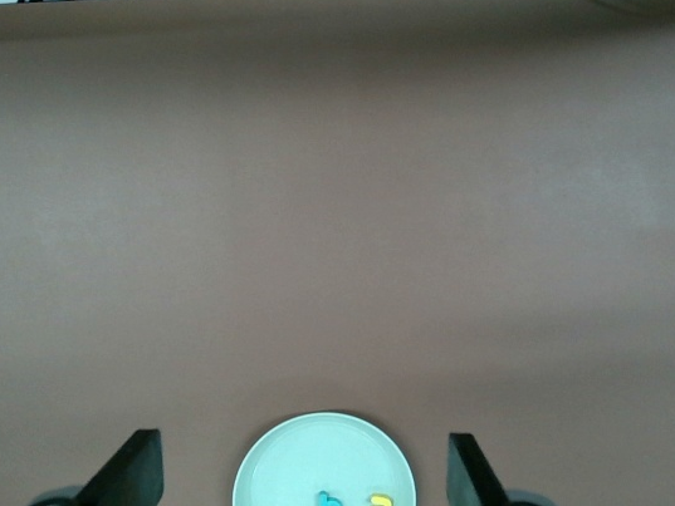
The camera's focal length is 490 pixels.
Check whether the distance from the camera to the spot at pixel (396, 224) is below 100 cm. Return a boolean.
True

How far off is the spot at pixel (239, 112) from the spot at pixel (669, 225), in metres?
0.501 m.

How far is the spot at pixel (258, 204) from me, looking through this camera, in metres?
0.537 m.

